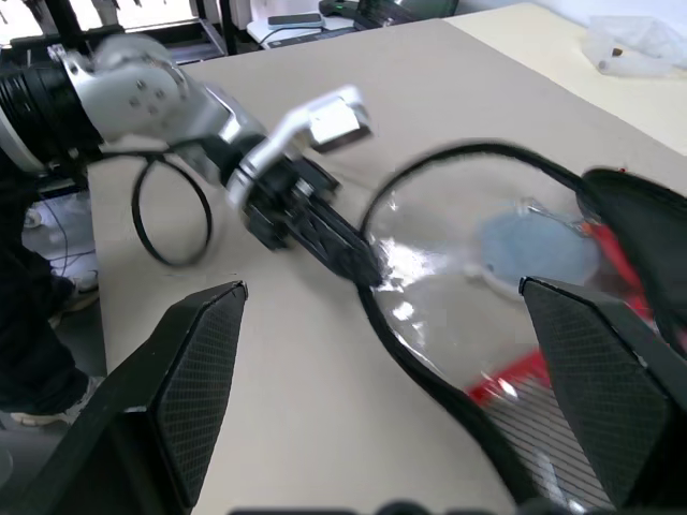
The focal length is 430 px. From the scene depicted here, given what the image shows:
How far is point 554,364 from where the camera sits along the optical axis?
9.0 cm

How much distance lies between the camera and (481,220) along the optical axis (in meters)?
0.373

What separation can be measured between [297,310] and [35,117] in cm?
20.7

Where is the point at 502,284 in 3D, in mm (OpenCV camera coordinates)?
(128, 22, 326)

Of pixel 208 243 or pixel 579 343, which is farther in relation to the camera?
pixel 208 243

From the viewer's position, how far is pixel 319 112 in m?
0.274

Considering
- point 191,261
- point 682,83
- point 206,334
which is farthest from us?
point 682,83

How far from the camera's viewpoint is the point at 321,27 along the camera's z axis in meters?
1.187

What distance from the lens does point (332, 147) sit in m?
0.282

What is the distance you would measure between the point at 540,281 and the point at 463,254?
25.6 cm

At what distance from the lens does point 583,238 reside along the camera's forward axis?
0.352 metres

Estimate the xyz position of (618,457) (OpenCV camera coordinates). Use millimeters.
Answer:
(46, 33, 68)

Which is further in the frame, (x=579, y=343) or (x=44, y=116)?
(x=44, y=116)

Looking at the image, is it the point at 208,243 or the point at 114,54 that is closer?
the point at 114,54

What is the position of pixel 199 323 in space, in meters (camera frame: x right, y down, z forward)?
(-0.025, 0.012, 0.076)

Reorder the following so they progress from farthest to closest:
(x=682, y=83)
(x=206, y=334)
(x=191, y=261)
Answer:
(x=682, y=83)
(x=191, y=261)
(x=206, y=334)

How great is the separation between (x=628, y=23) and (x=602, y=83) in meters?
0.168

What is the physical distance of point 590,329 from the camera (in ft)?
0.250

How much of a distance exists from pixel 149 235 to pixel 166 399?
1.109ft

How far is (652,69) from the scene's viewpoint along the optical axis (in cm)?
61.8

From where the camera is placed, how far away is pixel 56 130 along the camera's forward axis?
25.8 cm

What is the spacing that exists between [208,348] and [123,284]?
0.965 ft
